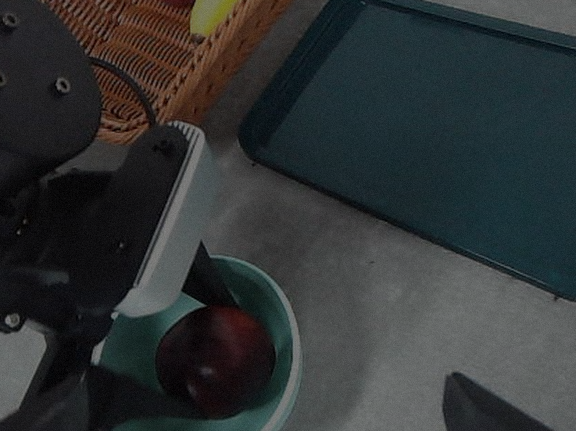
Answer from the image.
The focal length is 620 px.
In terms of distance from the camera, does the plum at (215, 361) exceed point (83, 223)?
yes
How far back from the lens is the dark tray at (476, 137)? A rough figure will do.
40 centimetres
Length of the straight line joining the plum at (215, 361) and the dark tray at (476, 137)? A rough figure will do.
22 centimetres
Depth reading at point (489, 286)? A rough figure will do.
36 centimetres
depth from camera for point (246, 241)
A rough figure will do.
42 centimetres
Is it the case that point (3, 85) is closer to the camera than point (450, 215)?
yes
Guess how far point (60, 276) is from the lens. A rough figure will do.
23 centimetres
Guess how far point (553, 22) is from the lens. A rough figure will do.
43 centimetres
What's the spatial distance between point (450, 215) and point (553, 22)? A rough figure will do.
16 centimetres
